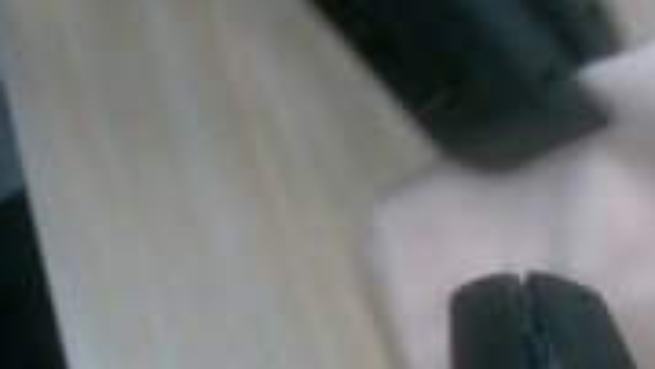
Camera-to-spot at column 104, row 242 range, in centimeters? Answer: 17.2cm
Camera-to-spot at column 547, row 348 range, in centimeters? Answer: 7.8cm
Camera-to-spot at column 353, row 1 range, in centimeters? Answer: 10.3cm
Camera-to-spot at column 261, row 316 range, in centimeters? Answer: 14.9cm
Camera-to-spot at column 56, row 345 range, in centimeters? Answer: 26.7cm
Camera-to-spot at column 166, row 31 range, in centimeters? Answer: 20.1cm
In the actual world, the spot at column 166, row 31 is how far from the spot at column 104, row 242, in centimeters? Answer: 5.7cm
